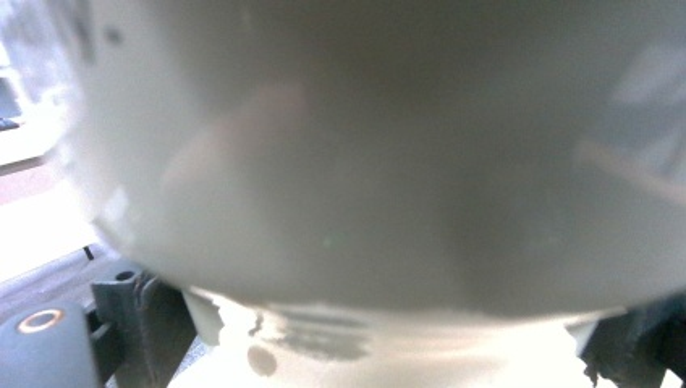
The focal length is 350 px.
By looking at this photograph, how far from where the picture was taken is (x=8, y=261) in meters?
1.089

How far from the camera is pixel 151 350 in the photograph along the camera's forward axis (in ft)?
0.226

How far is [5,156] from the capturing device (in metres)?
1.013

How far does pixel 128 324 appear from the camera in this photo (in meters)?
0.067

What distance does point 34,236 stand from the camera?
1.121 m

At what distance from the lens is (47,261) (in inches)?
45.67
